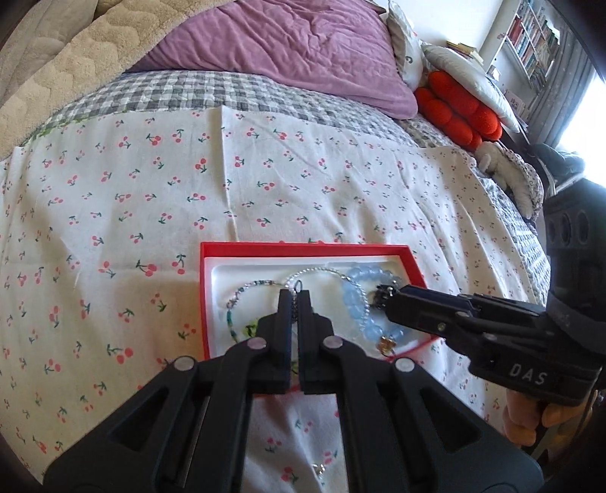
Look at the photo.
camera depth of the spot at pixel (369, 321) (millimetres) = 156
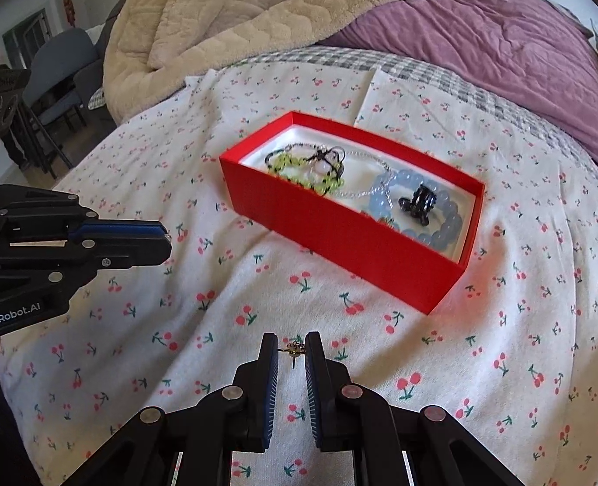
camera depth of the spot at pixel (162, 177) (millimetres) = 265
